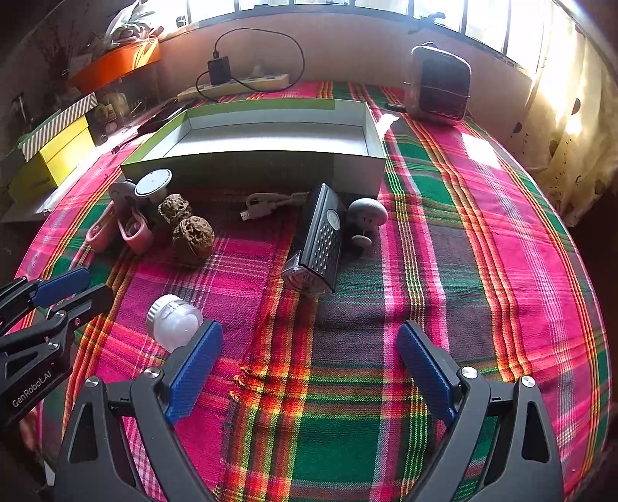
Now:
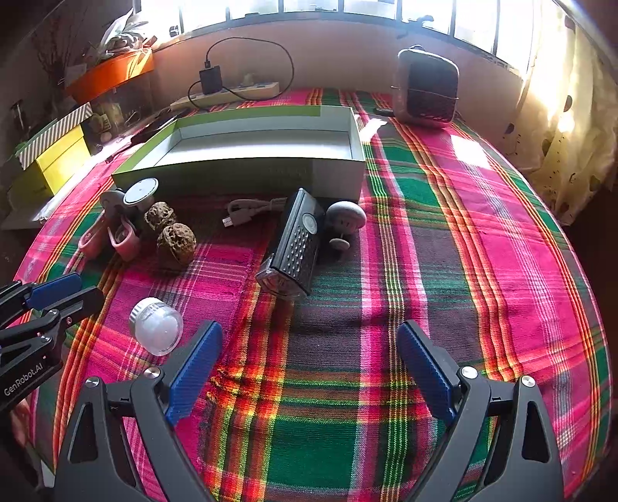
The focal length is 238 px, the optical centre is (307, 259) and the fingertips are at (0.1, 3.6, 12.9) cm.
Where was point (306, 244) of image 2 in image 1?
[331, 241]
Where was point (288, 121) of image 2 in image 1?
[302, 114]
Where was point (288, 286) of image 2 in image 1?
[314, 283]
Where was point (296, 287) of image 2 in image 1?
[323, 284]
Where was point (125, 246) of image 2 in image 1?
[137, 240]
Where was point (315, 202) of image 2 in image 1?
[337, 197]
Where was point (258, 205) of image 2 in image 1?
[278, 199]
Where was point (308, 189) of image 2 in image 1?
[329, 184]
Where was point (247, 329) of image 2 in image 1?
[270, 326]
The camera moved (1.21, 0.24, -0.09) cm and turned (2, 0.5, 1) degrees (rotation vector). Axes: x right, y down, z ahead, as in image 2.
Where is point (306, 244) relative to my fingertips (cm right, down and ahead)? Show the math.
Same point in image 1: (331, 241)
Lens distortion: small
Corrected for the turn = (331, 241) rotated by (-2, -0.5, -1) degrees = (329, 249)
Disparity in x = 329 - 306 = 23 px
Pixels from centre = 329 - 307 = 22 px
Depth = (focal length * move right - pixels from centre * move ahead) / disparity = (238 * 1.21 - 22 * (-0.09)) / 23 = (287.98 - (-1.98)) / 23 = 289.96 / 23 = 12.6 cm
Right of the camera = (x - centre x) * depth / focal length = (306 - 307) * 12.6 / 238 = -0.1 cm
Down from the camera = (y - centre y) * depth / focal length = (244 - 259) * 12.6 / 238 = -0.8 cm
Offset = (right, down, depth) - fingertips = (-0.1, -0.8, 12.6) - (0.1, 3.6, 12.9) = (-0.2, -4.4, -0.3) cm
Between the fingers? no
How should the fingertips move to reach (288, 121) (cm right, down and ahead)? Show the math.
Same point in image 1: (302, 114)
Lens distortion: too large to triangulate
Depth ~ 26.2 cm
Right of the camera ~ -2.4 cm
Down from the camera ~ -17.2 cm
Offset = (right, down, depth) - fingertips = (-2.4, -17.2, 26.2) - (0.1, 3.6, 12.9) = (-2.5, -20.8, 13.3) cm
Between the fingers? no
